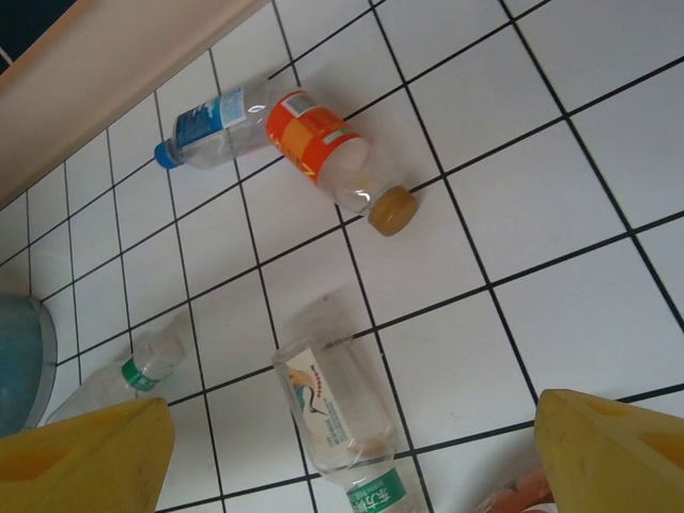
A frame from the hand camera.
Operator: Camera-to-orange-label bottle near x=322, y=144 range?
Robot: It's 34.4 cm away.
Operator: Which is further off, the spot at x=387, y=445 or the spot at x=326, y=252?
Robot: The spot at x=326, y=252.
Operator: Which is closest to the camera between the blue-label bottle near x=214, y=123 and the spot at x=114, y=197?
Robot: The blue-label bottle near x=214, y=123, I think.
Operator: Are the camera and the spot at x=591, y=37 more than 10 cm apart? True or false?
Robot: True
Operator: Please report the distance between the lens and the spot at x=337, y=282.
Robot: That's 38.2 cm.
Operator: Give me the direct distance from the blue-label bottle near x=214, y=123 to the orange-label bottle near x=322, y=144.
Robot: Around 13.5 cm, point to point.
